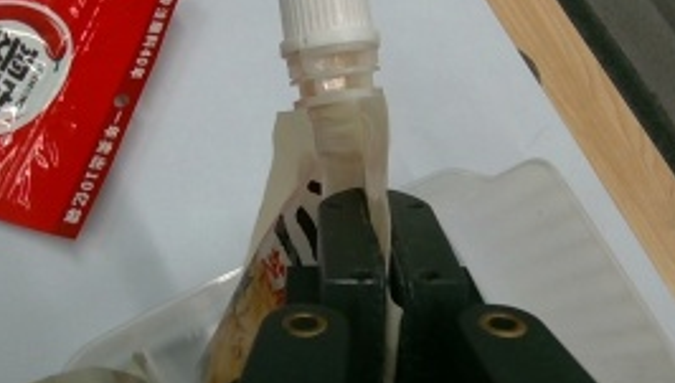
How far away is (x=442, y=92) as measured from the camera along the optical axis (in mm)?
366

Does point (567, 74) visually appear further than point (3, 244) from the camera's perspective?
Yes

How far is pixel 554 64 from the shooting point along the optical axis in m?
0.434

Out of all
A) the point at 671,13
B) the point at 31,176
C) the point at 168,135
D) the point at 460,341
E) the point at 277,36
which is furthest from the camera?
the point at 671,13

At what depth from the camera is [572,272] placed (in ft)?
0.875

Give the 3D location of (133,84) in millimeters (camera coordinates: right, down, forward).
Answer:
(-109, -57, 291)

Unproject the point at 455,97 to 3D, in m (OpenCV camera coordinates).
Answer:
(0.078, -0.062, 0.368)

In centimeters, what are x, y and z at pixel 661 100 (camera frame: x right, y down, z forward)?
(76.7, -21.7, 132.9)

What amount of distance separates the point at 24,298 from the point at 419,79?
261 millimetres

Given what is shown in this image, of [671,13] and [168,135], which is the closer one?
[168,135]

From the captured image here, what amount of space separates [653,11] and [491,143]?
4.432ft

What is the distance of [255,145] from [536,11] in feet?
0.902

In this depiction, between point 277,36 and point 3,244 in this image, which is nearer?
point 3,244

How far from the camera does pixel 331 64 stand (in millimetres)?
100

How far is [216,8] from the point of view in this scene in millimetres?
337

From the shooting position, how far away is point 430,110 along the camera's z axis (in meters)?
0.359

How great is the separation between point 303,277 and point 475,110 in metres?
0.303

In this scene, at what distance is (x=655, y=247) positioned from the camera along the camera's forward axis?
0.402m

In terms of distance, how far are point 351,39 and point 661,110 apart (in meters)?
1.447

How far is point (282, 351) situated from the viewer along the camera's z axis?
65 mm

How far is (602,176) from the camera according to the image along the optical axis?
16.10 inches

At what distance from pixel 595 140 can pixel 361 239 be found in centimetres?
38.2

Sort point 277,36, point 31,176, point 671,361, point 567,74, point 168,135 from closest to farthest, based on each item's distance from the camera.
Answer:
point 671,361
point 31,176
point 168,135
point 277,36
point 567,74
